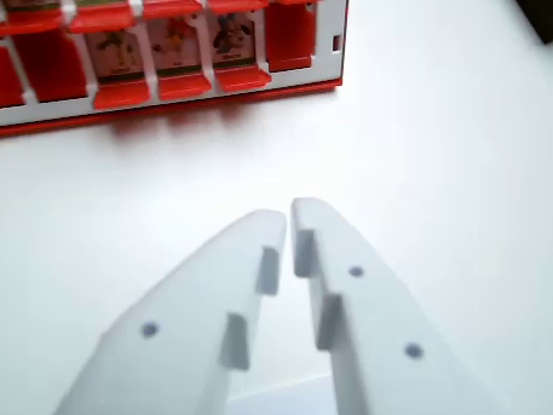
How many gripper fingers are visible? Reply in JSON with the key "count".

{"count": 2}

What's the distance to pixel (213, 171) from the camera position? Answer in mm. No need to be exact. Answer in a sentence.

It's roughly 237 mm from the lens.

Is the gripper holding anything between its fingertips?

No, there is nothing between the fingertips.

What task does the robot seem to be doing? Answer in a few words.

Handling a flip-card guessing game

